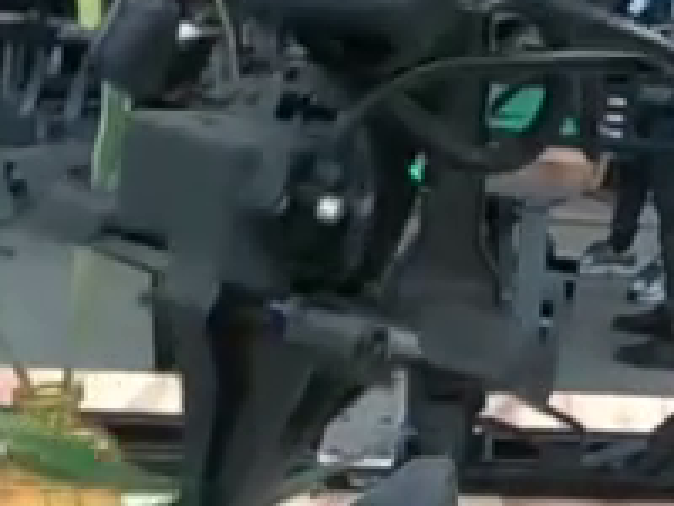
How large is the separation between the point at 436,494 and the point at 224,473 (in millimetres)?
267

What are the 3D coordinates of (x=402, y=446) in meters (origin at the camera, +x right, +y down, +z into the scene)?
(0.047, 0.134, 0.756)

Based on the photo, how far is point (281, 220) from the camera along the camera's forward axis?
12.24 inches

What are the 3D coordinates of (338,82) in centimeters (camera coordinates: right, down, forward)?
(0.2, -4.9, 33.0)

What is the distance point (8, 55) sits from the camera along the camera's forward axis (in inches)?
187.62

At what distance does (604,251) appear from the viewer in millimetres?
3618

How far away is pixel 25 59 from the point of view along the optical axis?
188.66 inches

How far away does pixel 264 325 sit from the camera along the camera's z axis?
0.340 m

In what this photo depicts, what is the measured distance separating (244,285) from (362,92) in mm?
66

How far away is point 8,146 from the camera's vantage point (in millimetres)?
5035

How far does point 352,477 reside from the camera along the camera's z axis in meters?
0.747

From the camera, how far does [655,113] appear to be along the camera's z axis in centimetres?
214.5

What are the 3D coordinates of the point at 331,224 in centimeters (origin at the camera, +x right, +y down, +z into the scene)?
(0.0, -0.8, 31.5)

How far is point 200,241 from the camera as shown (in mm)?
323
